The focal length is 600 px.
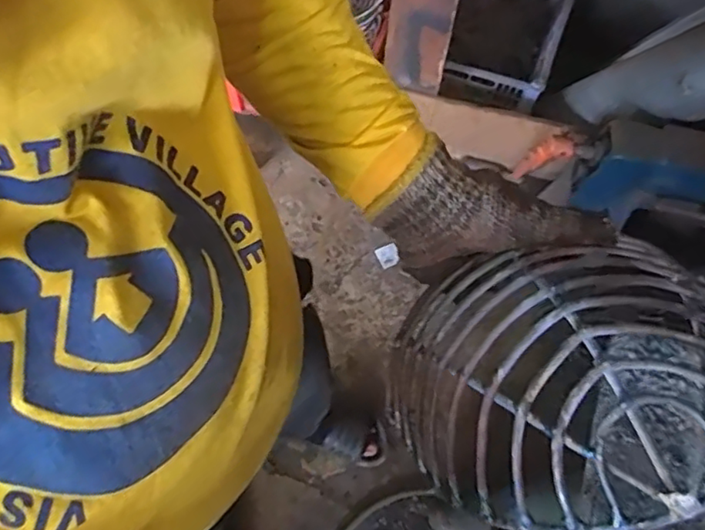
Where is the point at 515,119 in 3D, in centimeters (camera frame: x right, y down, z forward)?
(33.8, -30.4, 124.1)

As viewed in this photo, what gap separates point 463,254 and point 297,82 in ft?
0.529

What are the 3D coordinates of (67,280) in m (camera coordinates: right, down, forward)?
(-0.107, 0.006, 0.227)

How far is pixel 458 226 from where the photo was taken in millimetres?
398

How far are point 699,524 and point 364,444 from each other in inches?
34.69

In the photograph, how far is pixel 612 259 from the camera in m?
0.374

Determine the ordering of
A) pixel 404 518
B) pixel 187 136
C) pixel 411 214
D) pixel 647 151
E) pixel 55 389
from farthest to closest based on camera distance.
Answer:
pixel 404 518
pixel 647 151
pixel 411 214
pixel 187 136
pixel 55 389

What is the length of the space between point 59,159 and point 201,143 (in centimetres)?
8.6

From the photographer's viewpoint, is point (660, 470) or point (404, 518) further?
point (404, 518)

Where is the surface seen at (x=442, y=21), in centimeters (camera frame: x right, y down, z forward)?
(16.5, -44.5, 108.1)

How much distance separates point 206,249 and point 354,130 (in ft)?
0.517

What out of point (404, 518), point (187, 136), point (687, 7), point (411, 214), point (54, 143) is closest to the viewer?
point (54, 143)

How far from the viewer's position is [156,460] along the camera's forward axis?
0.263 meters

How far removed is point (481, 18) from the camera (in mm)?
1498

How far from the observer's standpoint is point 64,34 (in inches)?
7.08

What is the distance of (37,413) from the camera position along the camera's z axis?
229mm

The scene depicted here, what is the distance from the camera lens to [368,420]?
47.89 inches

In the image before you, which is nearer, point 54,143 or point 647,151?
point 54,143

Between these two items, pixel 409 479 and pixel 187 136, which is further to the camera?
pixel 409 479

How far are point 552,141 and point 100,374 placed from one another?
1046 millimetres

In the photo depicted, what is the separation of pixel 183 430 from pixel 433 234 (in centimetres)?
21.1

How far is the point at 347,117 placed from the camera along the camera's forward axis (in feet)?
1.266

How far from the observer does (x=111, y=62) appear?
196mm
